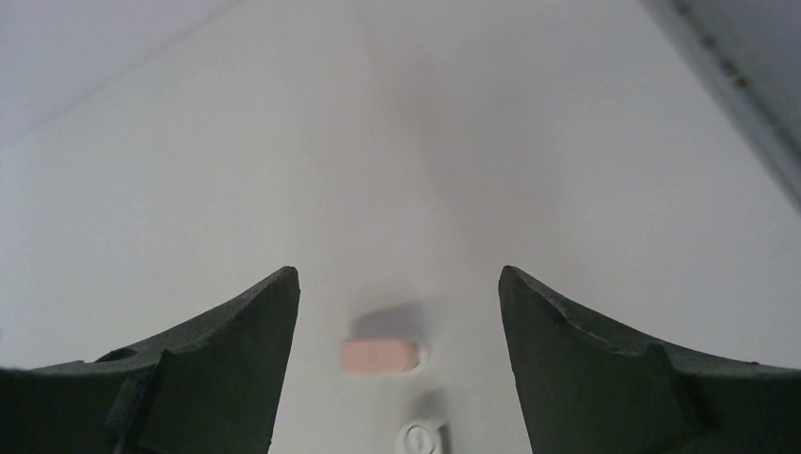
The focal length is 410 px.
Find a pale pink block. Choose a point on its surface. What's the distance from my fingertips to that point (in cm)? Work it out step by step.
Where the fingertips would meet: at (398, 274), depth ≈ 14.9 cm
Pale pink block: at (377, 356), depth ≈ 28.2 cm
Ahead = object depth - fingertip depth = 28.2 - 14.9 = 13.3 cm
Right of the fingertips ≈ -1.7 cm
Down from the fingertips ≈ 7.2 cm
Straight-line distance = sqrt(ahead^2 + right^2 + down^2) = sqrt(13.3^2 + (-1.7)^2 + 7.2^2) = 15.2 cm
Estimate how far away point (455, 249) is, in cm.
31.6
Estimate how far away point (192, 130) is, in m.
0.449
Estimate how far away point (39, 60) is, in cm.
49.5
